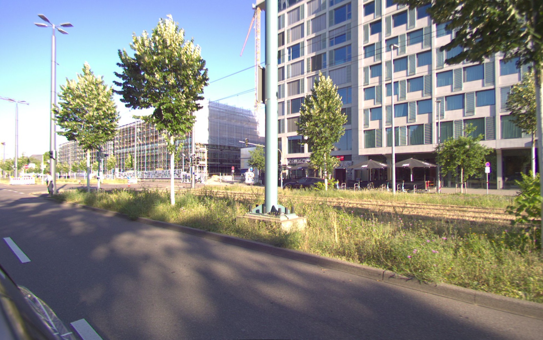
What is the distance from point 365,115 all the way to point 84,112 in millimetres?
32324

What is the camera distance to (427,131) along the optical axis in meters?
33.2

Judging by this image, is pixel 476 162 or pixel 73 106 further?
pixel 476 162

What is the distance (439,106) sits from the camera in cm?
3259

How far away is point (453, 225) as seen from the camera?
660cm

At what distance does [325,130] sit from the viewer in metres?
17.9

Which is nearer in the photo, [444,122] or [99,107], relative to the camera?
[99,107]

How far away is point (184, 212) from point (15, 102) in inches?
1961

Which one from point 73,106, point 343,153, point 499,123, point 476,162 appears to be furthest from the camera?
point 343,153

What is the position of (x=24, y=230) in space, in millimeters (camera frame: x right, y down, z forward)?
(-6811, 1666, 7902)

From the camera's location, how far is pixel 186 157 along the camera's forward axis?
78708 mm

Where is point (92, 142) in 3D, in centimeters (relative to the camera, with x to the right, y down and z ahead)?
(-1057, -154, 1702)

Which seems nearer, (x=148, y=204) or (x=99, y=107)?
(x=148, y=204)

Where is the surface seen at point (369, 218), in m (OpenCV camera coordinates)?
(2.85, 1.32, 7.86)

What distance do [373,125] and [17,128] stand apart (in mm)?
51697

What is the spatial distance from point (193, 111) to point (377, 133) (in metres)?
31.4

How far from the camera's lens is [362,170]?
1588 inches

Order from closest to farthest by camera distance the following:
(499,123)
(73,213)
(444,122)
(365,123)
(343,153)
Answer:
(73,213)
(499,123)
(444,122)
(365,123)
(343,153)

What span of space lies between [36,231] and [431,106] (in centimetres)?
3677

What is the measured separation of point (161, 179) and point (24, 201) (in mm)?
54995

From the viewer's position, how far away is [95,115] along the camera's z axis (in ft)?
53.7

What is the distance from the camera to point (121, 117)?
18155mm

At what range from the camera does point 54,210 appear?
12.4 meters
